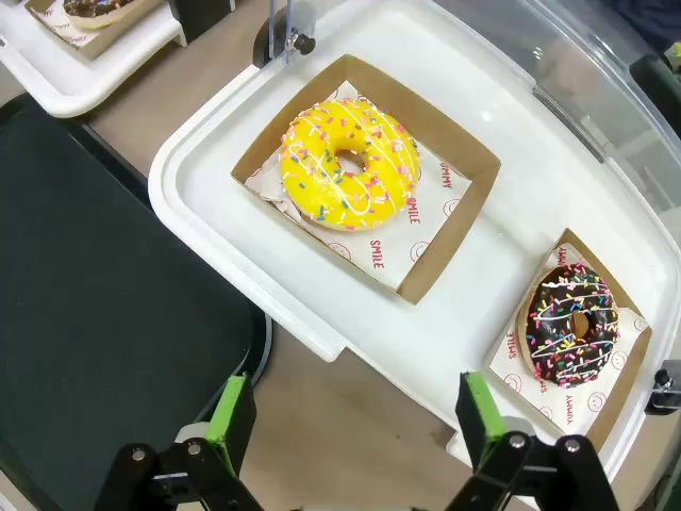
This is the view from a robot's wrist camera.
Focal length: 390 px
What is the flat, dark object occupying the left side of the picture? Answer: A black tray
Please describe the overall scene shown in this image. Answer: Doughnuts with icing and sprinkles rest in paper-lined cardboard boxes on white trays, one of which has a clear cover. A black tray lies to the left on a brownish surface, and two black and green gripper fingers extend into view from the bottom.
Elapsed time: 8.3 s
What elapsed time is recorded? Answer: 8.3 s
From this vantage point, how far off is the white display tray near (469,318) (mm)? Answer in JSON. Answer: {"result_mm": 266}
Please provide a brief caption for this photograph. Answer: Frosted doughnuts on a white tray
